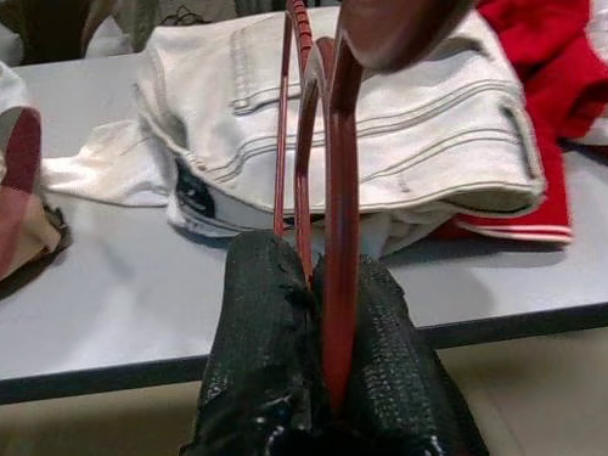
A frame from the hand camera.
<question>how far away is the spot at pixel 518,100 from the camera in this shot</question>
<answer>25.4 cm</answer>
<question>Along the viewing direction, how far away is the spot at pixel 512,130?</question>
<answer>23.7 cm</answer>
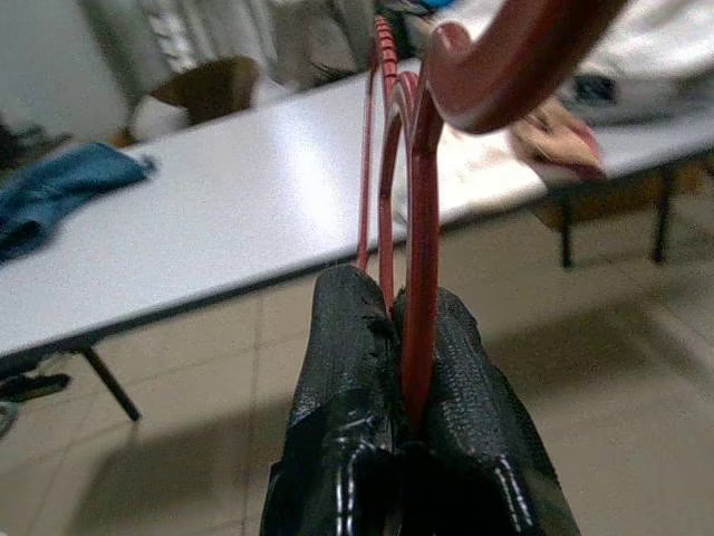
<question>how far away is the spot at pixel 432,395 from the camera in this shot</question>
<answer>6.1 cm</answer>
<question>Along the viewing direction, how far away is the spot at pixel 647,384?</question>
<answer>91.5 cm</answer>
